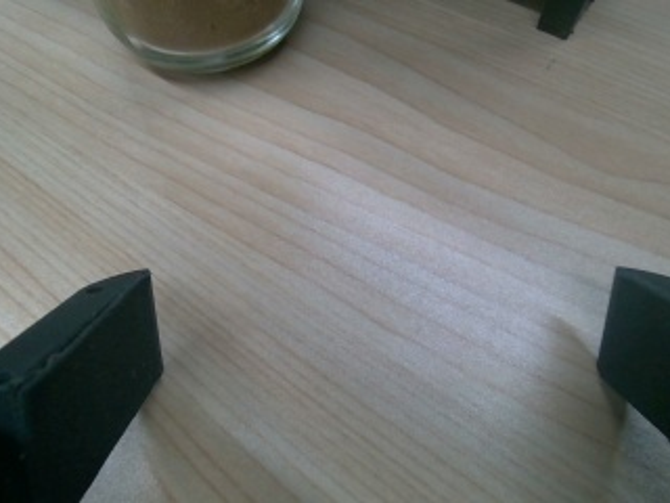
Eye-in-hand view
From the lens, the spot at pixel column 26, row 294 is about 11.1 cm away.
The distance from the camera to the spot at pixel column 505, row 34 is 15.0 cm.
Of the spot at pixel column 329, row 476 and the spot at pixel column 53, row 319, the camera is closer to the spot at pixel column 53, row 319.
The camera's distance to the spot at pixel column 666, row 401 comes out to 7.2 cm.
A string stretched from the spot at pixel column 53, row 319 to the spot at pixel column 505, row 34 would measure 15.3 cm.
